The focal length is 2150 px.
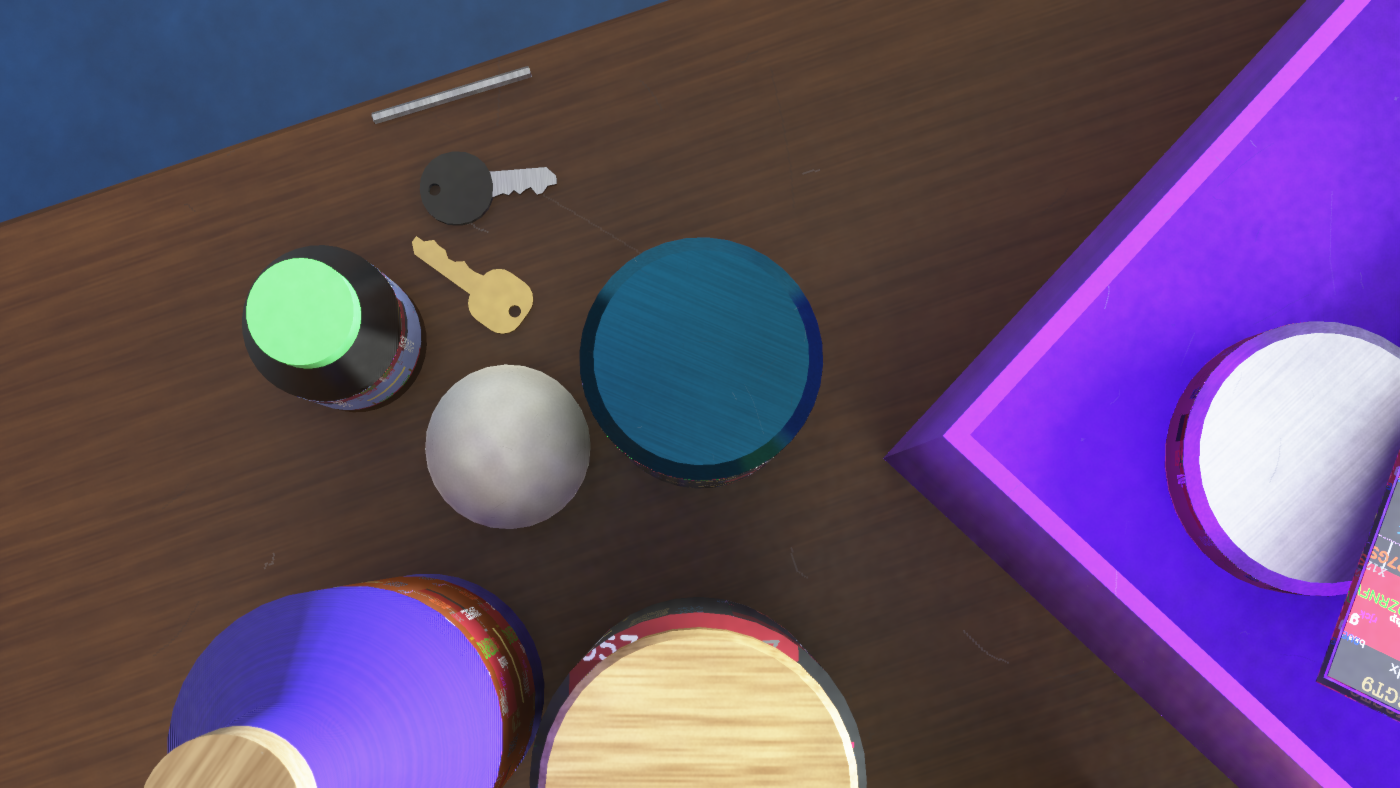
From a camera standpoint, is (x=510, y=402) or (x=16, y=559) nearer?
(x=510, y=402)

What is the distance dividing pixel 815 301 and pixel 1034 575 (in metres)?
0.123

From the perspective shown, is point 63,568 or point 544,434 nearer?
point 544,434

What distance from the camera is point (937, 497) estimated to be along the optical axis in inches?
26.24

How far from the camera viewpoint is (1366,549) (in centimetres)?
64.1

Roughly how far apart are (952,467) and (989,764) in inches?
6.34

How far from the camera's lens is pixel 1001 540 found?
24.63 inches

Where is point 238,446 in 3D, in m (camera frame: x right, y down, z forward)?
(-0.150, 0.017, 0.698)

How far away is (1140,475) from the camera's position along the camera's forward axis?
0.695 m

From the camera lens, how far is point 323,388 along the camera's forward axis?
623 millimetres

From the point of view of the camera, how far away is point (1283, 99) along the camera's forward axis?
27.65 inches

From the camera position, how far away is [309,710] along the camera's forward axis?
17.73 inches

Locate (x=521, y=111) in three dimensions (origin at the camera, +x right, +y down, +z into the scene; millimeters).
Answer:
(-59, -93, 705)

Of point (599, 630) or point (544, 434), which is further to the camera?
point (599, 630)

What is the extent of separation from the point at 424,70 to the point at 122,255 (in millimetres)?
855

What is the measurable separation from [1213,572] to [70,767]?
0.373 m

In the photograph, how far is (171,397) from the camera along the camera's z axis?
0.699m
